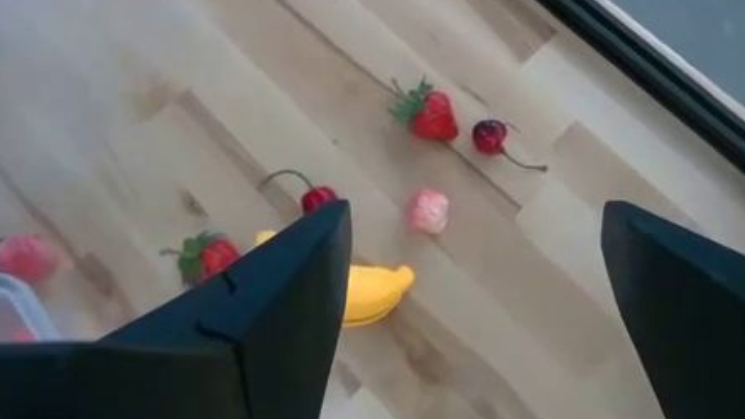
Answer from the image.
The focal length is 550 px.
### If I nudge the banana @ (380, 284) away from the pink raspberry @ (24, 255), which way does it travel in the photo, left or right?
right

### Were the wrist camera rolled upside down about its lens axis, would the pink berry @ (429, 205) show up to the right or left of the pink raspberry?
left

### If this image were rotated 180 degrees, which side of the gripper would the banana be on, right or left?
right

